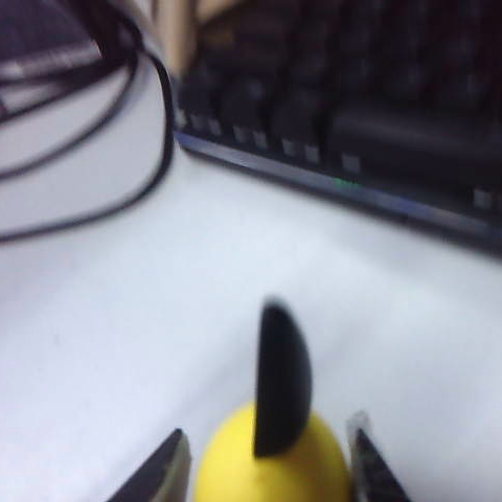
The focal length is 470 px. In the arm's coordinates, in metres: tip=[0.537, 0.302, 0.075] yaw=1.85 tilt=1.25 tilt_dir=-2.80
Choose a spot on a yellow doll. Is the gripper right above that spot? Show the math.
Yellow doll: at (277, 460)
Where the gripper would land: (269, 434)
Offset right in the picture ≈ 0.005 m
Offset up in the picture ≈ -0.008 m
Picture right, in the arm's axes = (cos(yaw), sin(yaw)) = (cos(1.85), sin(1.85)) = (-0.276, 0.961)
Picture up, in the arm's axes = (-sin(yaw), cos(yaw)) = (-0.961, -0.276)
Move = offset right × picture right + offset up × picture up = 0.005 × (-0.276, 0.961) + (-0.008) × (-0.961, -0.276) = (0.006, 0.007) m
Target = tip + move = (0.537, 0.302) + (0.006, 0.007) = (0.543, 0.309) m
Distance to move = √(0.006² + 0.007²) = 0.009 m
Lined up (within 0.02 m)? 0.009 < 0.02, so yes
